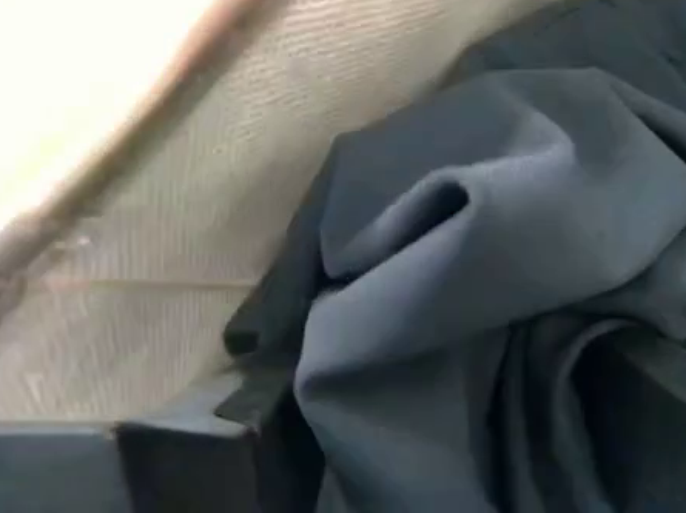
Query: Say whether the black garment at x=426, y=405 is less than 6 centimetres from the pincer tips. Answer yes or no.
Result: yes
